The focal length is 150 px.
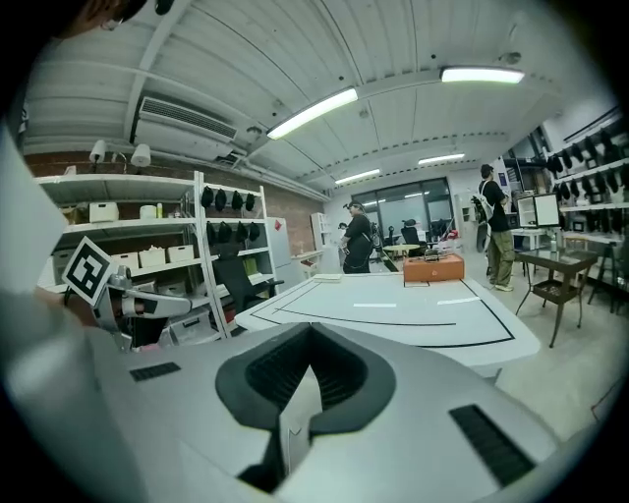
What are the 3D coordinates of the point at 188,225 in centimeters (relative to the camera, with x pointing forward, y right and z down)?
(139.7, -145.0, -28.4)

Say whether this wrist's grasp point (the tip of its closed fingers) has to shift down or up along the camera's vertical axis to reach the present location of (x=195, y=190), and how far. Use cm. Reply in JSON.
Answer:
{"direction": "up", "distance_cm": 72.0}

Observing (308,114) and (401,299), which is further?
(308,114)

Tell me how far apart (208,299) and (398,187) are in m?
5.792

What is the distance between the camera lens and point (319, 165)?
11.835 ft

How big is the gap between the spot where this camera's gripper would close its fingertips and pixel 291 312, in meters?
0.416

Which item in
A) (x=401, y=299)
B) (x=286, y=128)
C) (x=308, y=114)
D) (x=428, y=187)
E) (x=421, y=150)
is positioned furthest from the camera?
(x=428, y=187)

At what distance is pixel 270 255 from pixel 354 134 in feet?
9.095

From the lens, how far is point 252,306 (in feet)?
3.508

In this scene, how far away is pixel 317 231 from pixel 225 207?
3004 millimetres

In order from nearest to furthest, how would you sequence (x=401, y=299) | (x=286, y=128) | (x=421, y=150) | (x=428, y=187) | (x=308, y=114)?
(x=401, y=299) < (x=308, y=114) < (x=286, y=128) < (x=421, y=150) < (x=428, y=187)

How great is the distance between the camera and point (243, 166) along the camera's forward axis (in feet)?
7.752

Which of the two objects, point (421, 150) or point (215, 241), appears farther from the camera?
point (421, 150)

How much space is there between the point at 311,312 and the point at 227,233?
1.561 m

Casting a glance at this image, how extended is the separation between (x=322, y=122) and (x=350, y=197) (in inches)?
133.01

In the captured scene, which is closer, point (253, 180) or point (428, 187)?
point (253, 180)

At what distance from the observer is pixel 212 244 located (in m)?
1.455

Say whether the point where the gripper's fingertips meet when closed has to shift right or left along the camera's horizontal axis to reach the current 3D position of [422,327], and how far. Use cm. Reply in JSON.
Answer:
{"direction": "right", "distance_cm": 25.3}

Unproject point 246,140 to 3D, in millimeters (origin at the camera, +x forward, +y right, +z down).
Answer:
(2128, -1193, -1920)

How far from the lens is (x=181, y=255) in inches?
47.53

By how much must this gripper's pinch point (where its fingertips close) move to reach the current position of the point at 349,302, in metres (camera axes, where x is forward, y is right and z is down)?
(0.387, 0.130, 0.129)

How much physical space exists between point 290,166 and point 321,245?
2.535m

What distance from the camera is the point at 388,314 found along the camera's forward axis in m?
0.362

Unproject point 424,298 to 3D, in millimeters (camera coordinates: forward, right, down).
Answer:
(393, 346, 152)

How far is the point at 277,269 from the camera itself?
2415 millimetres

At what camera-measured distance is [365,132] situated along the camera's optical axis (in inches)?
92.11

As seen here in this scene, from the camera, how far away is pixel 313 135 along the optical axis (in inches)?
92.15
